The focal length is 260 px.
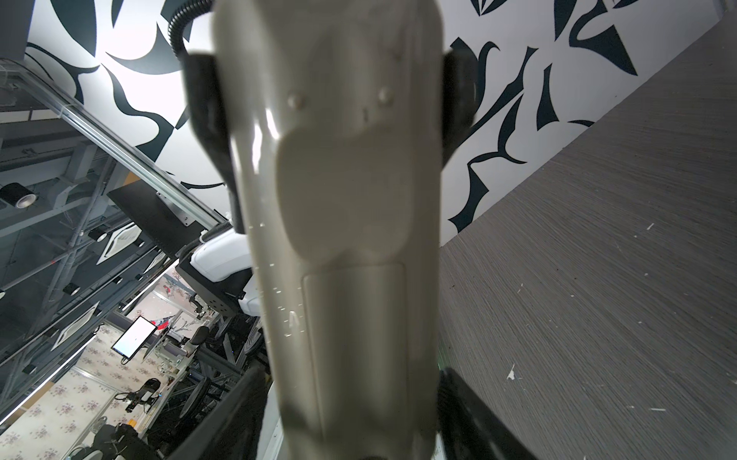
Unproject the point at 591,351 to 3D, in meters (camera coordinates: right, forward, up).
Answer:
(0.274, 0.294, -0.127)

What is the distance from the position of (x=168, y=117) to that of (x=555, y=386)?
80.2cm

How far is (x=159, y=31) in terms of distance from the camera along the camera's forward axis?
0.499m

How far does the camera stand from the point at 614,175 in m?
0.402

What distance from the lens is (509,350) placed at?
36.3 cm

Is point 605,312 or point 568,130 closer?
point 605,312

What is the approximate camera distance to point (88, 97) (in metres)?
0.558

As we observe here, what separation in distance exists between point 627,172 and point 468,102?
0.514 metres

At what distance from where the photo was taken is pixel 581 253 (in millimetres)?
368

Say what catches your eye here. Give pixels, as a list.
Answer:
- back cover (354,358)

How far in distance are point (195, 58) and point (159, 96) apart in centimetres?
66.9

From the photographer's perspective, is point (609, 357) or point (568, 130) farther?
point (568, 130)

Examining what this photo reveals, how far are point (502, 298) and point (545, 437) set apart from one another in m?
0.181

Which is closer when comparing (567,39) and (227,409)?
(227,409)

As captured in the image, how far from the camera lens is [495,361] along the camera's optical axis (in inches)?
14.43

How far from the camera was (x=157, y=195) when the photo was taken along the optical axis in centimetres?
68.4

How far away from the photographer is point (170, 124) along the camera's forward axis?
575 mm

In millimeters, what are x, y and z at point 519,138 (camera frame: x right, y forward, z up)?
(380, 583, 200)
